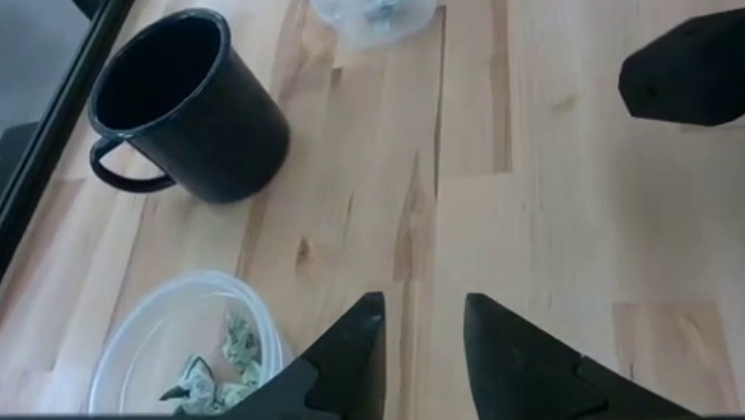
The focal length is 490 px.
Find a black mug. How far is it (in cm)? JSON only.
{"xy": [188, 103], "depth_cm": 26.9}
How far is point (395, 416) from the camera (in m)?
0.24
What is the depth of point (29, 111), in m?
2.12
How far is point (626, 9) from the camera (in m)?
0.31
